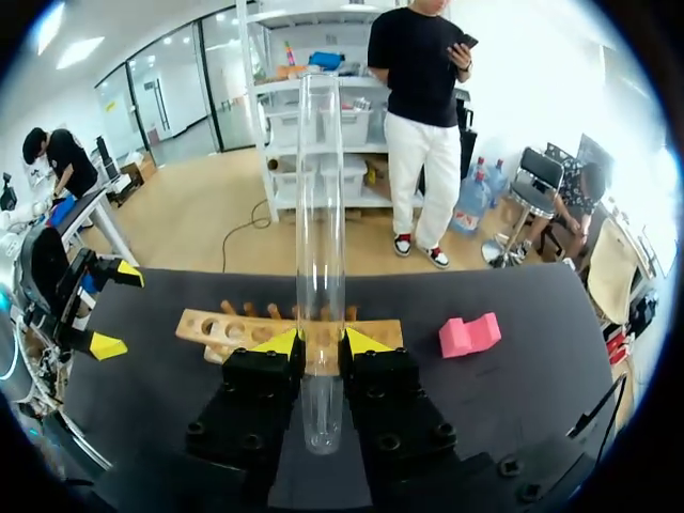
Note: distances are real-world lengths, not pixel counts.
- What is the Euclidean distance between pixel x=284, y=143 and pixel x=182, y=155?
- It comes to 124.9 inches.
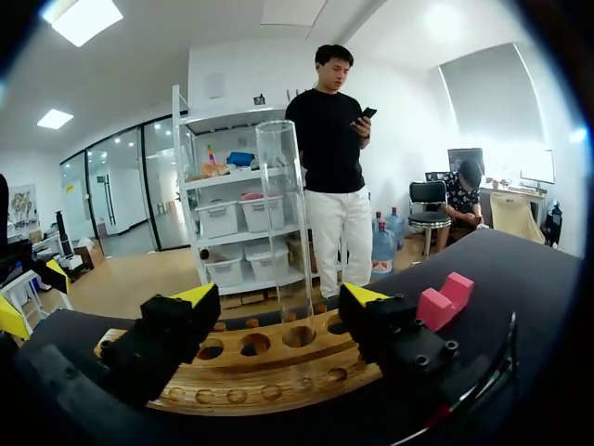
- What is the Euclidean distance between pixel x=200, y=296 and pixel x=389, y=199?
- It comes to 93.0 inches.
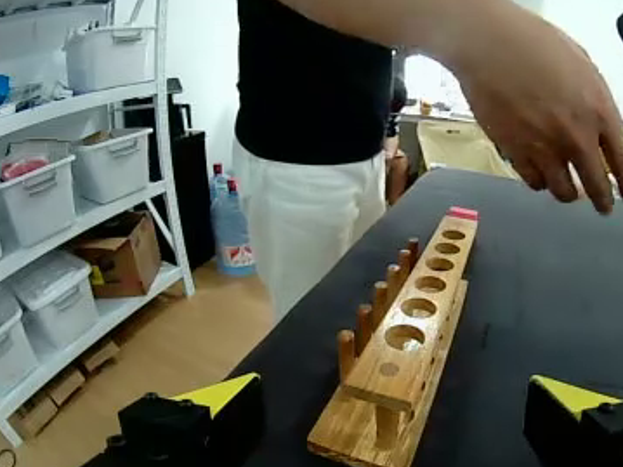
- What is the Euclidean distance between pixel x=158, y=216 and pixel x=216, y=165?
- It comes to 23.0 inches.
